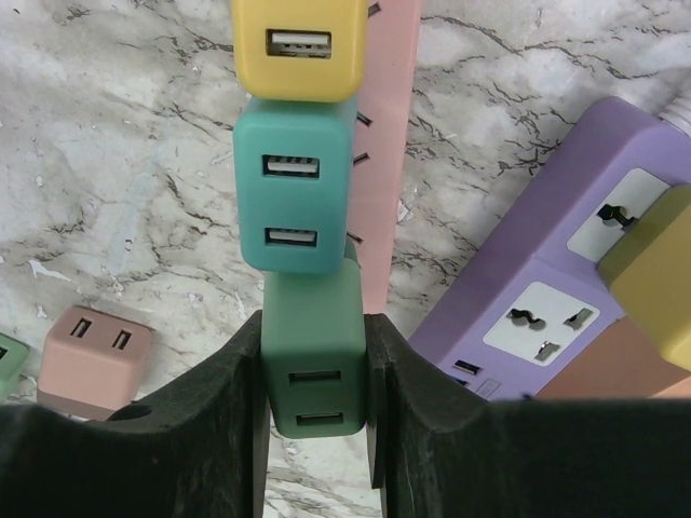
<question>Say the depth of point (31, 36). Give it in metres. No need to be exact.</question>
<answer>about 0.15 metres</answer>
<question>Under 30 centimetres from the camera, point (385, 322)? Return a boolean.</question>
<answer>true</answer>
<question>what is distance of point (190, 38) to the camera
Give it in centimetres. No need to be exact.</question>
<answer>about 15 centimetres</answer>
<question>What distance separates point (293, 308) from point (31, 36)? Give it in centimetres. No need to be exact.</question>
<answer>about 13 centimetres</answer>
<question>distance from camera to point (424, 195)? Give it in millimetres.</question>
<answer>about 186 millimetres</answer>
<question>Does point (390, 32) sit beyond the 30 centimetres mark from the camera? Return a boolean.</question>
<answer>false</answer>
